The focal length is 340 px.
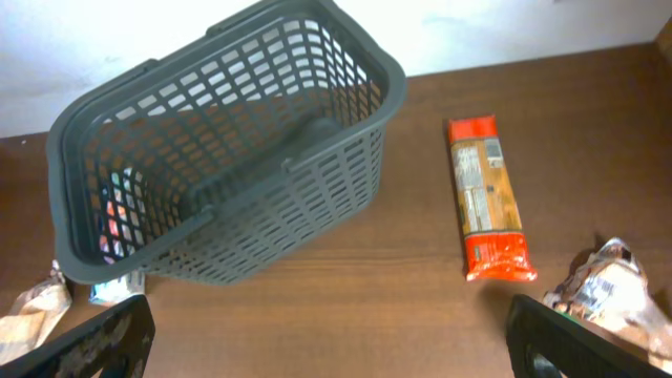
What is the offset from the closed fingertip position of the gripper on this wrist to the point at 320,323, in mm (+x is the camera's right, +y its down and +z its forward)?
(-19, 183, 452)

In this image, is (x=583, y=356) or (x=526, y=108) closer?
(x=583, y=356)

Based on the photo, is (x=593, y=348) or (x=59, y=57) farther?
(x=59, y=57)

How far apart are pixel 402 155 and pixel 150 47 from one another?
21.70 inches

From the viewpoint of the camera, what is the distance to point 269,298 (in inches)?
22.90

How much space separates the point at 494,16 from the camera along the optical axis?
62.9cm

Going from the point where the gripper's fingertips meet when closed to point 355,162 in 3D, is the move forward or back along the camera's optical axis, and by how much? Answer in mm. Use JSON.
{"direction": "forward", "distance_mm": 348}

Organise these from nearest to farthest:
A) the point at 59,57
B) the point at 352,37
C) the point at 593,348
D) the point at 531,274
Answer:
1. the point at 593,348
2. the point at 352,37
3. the point at 531,274
4. the point at 59,57

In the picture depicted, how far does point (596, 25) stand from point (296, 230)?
0.692m

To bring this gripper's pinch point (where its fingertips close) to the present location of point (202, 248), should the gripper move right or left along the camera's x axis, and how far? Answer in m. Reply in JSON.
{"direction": "left", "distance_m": 0.158}

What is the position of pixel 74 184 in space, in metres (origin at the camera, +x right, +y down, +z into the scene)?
(-0.324, -0.005, 0.422)

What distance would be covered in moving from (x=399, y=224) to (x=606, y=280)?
300 mm

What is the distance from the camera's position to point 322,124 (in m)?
0.700

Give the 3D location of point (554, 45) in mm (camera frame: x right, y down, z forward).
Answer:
(453, -291, 689)

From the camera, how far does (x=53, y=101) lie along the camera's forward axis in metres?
0.814

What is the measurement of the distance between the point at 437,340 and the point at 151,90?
1.869 feet

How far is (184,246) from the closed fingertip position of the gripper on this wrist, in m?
0.334

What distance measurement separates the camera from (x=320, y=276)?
0.583 metres

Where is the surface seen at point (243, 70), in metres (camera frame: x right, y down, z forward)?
(-0.149, -0.194, 0.563)

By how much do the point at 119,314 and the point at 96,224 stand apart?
41.6 cm

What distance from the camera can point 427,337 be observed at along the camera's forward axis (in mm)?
509

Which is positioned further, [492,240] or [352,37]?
[492,240]

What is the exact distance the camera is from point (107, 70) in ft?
2.406

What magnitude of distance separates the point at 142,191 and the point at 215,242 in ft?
0.773

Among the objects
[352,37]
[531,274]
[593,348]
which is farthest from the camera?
[531,274]

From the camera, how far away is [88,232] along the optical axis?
39.6 cm

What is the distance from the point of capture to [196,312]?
23.37 inches
